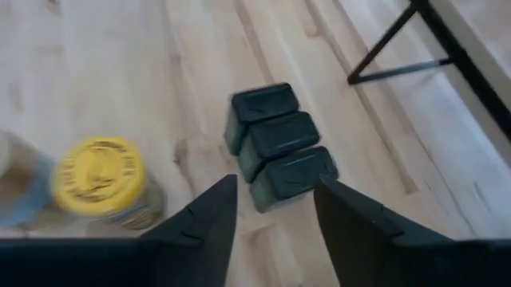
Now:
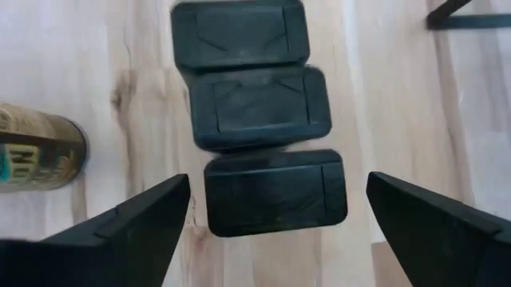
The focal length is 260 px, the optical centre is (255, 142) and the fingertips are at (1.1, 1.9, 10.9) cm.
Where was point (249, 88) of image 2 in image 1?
[277, 126]
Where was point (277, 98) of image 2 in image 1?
[292, 128]
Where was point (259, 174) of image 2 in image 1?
[292, 164]
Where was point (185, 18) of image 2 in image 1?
[239, 101]
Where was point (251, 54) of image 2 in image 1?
[273, 111]
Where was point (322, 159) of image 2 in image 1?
[319, 150]
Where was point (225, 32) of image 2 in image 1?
[259, 103]
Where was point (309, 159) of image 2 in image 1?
[313, 152]
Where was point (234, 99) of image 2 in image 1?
[272, 132]
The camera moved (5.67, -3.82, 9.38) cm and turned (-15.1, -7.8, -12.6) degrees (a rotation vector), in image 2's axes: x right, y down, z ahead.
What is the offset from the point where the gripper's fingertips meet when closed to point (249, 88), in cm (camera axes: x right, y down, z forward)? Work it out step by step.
Match in image 1: (277, 126)
Lens distortion: small
Corrected for the turn = (277, 126) rotated by (15.1, 7.8, 12.6) degrees = (326, 63)
Parallax in x = 326 - 249 = 77 px
Pixels from centre = 326 - 255 = 71 px
Depth = (focal length * move right - pixels from centre * move ahead) / parallax = (260 * 5.67 - 71 * 9.38) / 77 = (1474.2 - 665.98) / 77 = 808.22 / 77 = 10.5 cm
Right of the camera = (x - centre x) * depth / focal length = (249 - 255) * 10.5 / 260 = -0.2 cm
Down from the camera = (y - centre y) * depth / focal length = (88 - 142) * 10.5 / 260 = -2.2 cm
Offset = (right, down, depth) - fingertips = (-0.2, -2.2, 10.5) - (1.1, 1.9, 10.9) = (-1.3, -4.1, -0.4) cm
Would the fingertips close on that exact spot? no
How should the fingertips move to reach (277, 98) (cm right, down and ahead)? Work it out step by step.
Match in image 1: (292, 128)
Lens distortion: small
Corrected for the turn = (292, 128) rotated by (15.1, 7.8, 12.6) degrees = (342, 69)
Parallax in x = 342 - 277 = 65 px
Pixels from centre = 342 - 255 = 87 px
Depth = (focal length * move right - pixels from centre * move ahead) / parallax = (260 * 5.67 - 87 * 9.38) / 65 = (1474.2 - 816.06) / 65 = 658.14 / 65 = 10.1 cm
Right of the camera = (x - centre x) * depth / focal length = (277 - 255) * 10.1 / 260 = 0.9 cm
Down from the camera = (y - centre y) * depth / focal length = (98 - 142) * 10.1 / 260 = -1.7 cm
Offset = (right, down, depth) - fingertips = (0.9, -1.7, 10.1) - (1.1, 1.9, 10.9) = (-0.2, -3.6, -0.8) cm
Would the fingertips close on that exact spot? no
